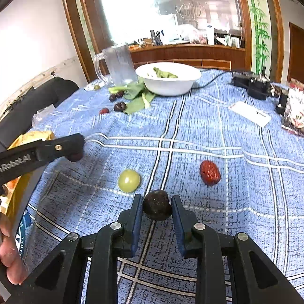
> How wide does the hand have to open to take the green grape at (x=129, y=180) (cm)? Just the number.
2.4
> What distance separates the red date at (x=210, y=172) from the camera (cm)? Just the number.
14.2
> For the log: distance between the red date at (x=210, y=172) and the dull dark fruit at (x=157, y=205) (cm)? Just the number.
6.7
